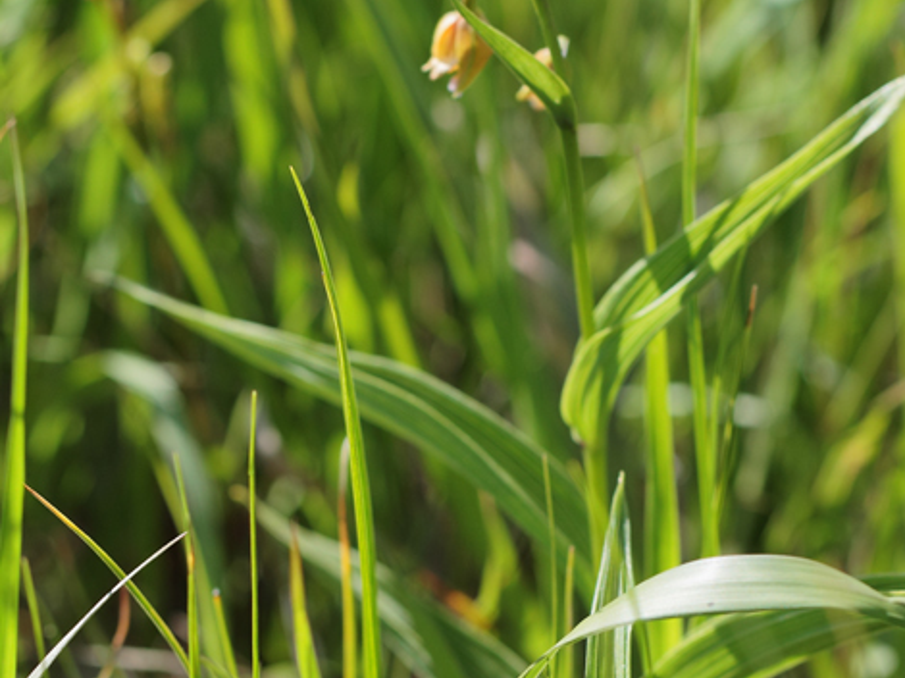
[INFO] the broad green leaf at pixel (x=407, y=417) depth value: 33.3 cm
